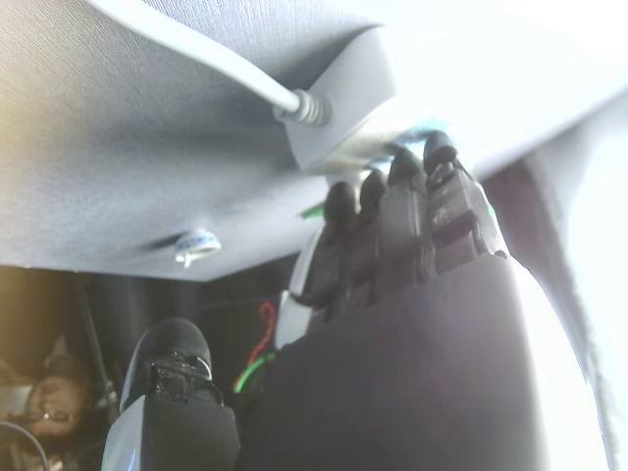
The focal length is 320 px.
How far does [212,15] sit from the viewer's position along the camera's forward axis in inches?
3.64

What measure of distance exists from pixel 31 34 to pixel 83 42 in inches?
0.44

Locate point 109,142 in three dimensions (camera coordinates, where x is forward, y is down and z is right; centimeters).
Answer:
(13.3, -4.4, -9.4)

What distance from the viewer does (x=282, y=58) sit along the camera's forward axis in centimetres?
12.0

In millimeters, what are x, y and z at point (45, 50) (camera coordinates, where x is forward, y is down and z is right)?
(83, -53, -77)

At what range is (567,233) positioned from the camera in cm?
57.4

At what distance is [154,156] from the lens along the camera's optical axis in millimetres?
155

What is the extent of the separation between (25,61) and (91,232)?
162 mm

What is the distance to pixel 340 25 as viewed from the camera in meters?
0.114

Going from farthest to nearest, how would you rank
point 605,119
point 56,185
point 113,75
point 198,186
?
point 605,119 > point 198,186 > point 56,185 > point 113,75

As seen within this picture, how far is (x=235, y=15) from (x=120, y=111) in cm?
5.7

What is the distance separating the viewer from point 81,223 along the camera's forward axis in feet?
0.648

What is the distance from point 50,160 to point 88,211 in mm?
66

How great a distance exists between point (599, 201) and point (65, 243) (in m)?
0.671

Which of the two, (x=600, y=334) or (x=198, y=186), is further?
(x=600, y=334)

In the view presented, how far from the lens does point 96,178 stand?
0.506 ft

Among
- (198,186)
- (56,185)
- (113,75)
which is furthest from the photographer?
(198,186)

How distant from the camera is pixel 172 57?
0.102m

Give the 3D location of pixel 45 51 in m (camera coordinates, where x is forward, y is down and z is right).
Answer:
(0.083, -0.053, -0.077)

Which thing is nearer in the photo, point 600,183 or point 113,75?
point 113,75

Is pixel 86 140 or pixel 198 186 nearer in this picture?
pixel 86 140

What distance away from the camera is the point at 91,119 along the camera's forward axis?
11.5cm

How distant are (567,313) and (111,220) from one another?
0.727 meters
